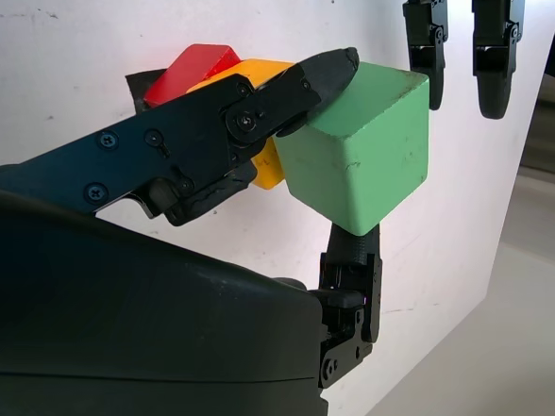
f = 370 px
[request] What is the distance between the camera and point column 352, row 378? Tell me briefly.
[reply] The camera is separated from point column 352, row 378 by 51.7 cm.
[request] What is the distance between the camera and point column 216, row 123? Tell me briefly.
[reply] The camera is separated from point column 216, row 123 by 8.7 cm.
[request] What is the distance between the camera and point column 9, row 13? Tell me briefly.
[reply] The camera is separated from point column 9, row 13 by 17.5 cm.
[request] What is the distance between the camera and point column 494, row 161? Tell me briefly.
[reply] The camera is separated from point column 494, row 161 by 57.2 cm.
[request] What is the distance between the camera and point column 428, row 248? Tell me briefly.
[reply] The camera is separated from point column 428, row 248 by 53.1 cm.
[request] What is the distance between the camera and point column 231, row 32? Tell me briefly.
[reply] The camera is separated from point column 231, row 32 by 24.6 cm.
